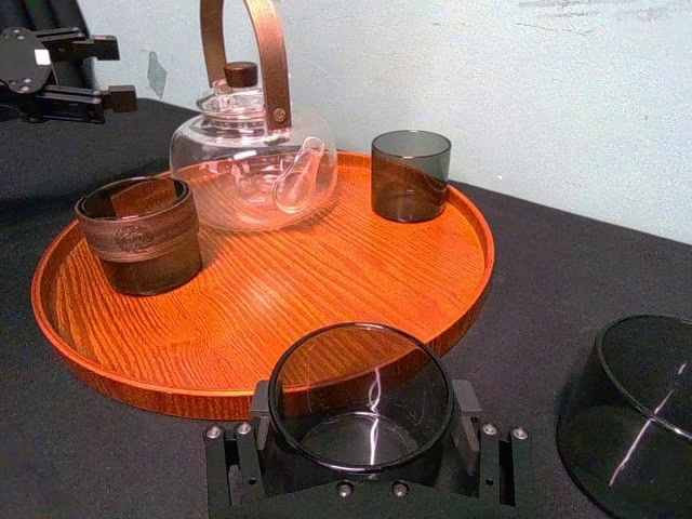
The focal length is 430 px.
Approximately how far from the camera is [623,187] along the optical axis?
35.5 centimetres

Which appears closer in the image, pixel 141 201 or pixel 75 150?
pixel 141 201

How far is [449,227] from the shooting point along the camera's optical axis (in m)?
0.354

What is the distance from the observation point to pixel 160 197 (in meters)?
0.313

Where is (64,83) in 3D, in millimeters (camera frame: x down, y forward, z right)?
(-395, 913, -615)

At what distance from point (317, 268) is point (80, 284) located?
16.7 cm

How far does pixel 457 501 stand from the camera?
118mm

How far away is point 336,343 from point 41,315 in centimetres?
18.9

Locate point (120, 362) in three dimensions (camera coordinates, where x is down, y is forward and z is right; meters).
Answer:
(0.054, 0.236, -0.127)

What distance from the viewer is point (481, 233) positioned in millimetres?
328

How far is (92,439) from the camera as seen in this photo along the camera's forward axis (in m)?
0.200

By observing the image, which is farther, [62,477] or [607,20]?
[607,20]

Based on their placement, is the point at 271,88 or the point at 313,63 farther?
the point at 313,63

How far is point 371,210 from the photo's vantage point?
15.23 inches

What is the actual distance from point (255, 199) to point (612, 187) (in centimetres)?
29.9

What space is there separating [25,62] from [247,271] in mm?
224

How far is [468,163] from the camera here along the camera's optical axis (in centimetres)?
44.0
